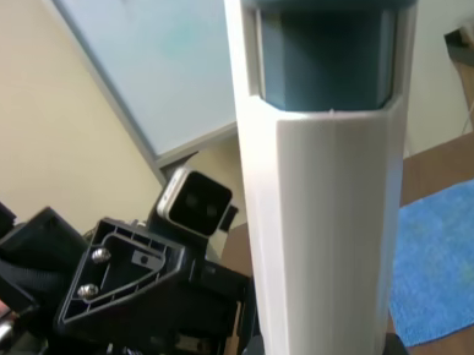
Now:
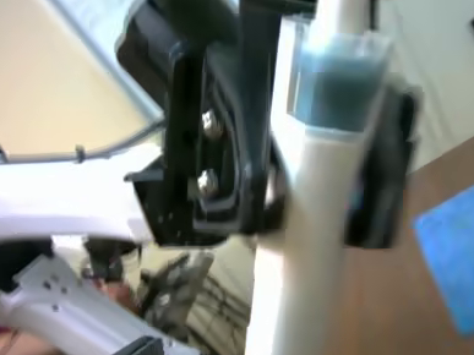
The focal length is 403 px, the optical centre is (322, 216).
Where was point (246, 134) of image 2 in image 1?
moved
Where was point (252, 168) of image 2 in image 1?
moved
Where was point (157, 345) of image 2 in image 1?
on the gripper
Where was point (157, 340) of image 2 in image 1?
on the gripper
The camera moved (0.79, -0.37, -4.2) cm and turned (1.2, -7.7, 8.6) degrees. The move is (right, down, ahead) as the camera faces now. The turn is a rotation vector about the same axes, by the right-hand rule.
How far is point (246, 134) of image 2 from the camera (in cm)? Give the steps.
In image 1: it moved, so can't triangulate
Estimated depth ~ 15.4 cm
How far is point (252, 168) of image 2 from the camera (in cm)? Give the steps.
In image 1: it moved, so can't triangulate
Estimated depth ~ 15.3 cm
